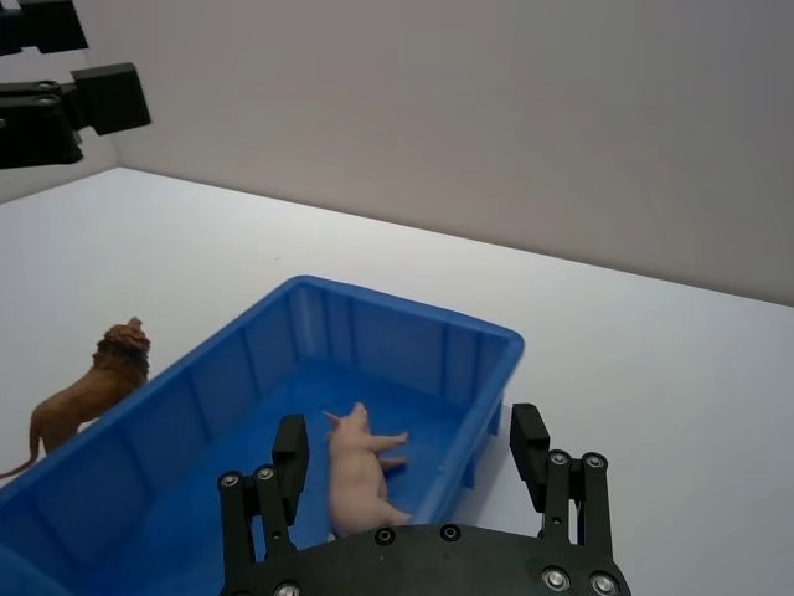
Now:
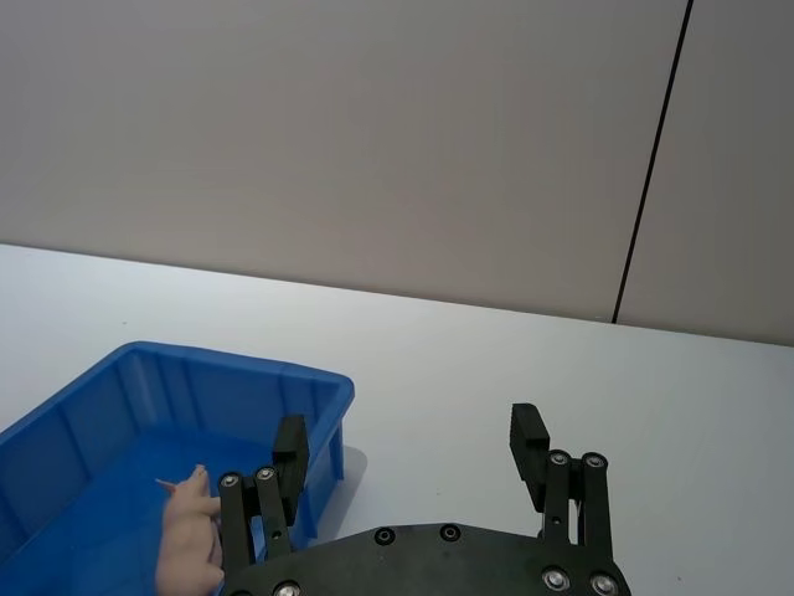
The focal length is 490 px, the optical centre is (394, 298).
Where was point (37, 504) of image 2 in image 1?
[220, 414]
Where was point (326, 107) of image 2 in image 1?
[497, 46]
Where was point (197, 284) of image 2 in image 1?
[342, 226]
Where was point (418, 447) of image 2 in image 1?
[575, 415]
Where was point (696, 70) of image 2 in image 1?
out of view
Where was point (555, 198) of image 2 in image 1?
[755, 158]
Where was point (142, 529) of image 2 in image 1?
hidden
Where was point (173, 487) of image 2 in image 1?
[337, 420]
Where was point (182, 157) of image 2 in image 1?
[339, 97]
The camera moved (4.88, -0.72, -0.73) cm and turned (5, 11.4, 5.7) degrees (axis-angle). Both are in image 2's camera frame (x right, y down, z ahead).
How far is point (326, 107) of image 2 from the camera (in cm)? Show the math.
In image 1: (497, 46)
Lens distortion: small
Corrected for the turn = (497, 46) rotated by (-5, -11.4, -5.7) degrees = (374, 98)
Shift in x = 374 − 326 = 48 px
Pixels from centre = 374 − 394 = -20 px
Depth = (focal length × move right − pixels from centre × move ahead) ÷ shift = (490 × 4.88 − (-20) × (-0.73)) ÷ 48 = (2391.2 − 14.6) ÷ 48 = 2376.6 ÷ 48 = 49.5 cm
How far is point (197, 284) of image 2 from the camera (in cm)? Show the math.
In image 1: (342, 226)
Lens distortion: small
Corrected for the turn = (342, 226) rotated by (-5, -11.4, -5.7) degrees = (236, 278)
Shift in x = 236 − 197 = 39 px
Pixels from centre = 236 − 394 = -158 px
Depth = (focal length × move right − pixels from centre × move ahead) ÷ shift = (490 × 4.88 − (-158) × (-0.73)) ÷ 39 = (2391.2 − 115.34) ÷ 39 = 2275.86 ÷ 39 = 58.4 cm
